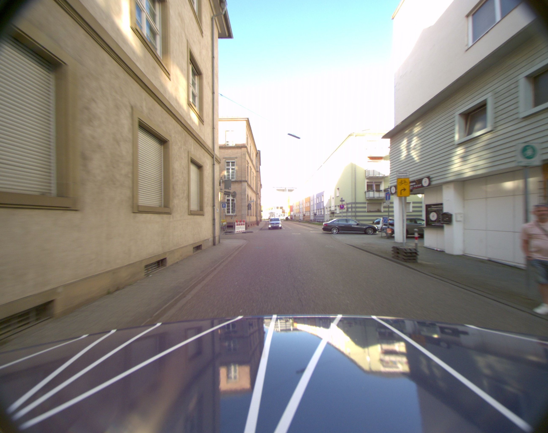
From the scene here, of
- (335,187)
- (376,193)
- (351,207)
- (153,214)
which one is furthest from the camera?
(335,187)

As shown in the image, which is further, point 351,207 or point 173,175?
point 351,207

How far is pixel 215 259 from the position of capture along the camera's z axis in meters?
7.36

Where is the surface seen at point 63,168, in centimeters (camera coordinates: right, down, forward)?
(-324, -76, 294)

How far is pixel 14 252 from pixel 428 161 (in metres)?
12.2

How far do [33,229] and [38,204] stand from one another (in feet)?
1.48

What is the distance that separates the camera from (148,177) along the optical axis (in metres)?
5.27

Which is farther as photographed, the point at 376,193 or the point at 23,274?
the point at 376,193

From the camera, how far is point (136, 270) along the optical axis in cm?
447

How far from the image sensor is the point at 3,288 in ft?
7.55

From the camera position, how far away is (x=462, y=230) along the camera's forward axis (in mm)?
7610

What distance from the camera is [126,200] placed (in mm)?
4227

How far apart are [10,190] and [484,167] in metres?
11.0

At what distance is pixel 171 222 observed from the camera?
20.0 ft

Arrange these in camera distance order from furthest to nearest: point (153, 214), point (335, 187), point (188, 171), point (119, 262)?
point (335, 187)
point (188, 171)
point (153, 214)
point (119, 262)

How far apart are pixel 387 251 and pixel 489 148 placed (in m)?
4.89

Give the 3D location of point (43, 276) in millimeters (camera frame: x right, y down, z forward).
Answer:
(-3233, 797, 2682)

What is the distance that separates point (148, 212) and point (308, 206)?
54.4 meters

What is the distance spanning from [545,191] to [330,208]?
2958 cm

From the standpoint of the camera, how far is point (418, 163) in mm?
9219

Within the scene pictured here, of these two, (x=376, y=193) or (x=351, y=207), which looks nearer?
(x=351, y=207)

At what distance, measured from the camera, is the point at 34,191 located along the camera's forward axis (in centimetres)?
274

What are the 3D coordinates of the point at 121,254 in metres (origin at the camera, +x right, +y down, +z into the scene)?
(-3.26, 0.76, 4.08)
